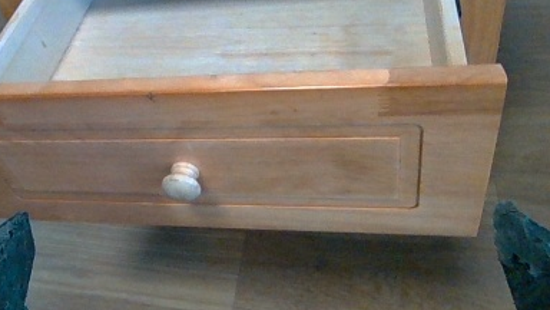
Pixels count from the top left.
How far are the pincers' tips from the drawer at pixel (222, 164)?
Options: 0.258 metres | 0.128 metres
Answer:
0.258 metres
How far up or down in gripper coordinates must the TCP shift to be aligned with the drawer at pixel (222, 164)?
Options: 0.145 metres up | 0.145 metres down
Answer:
0.145 metres down
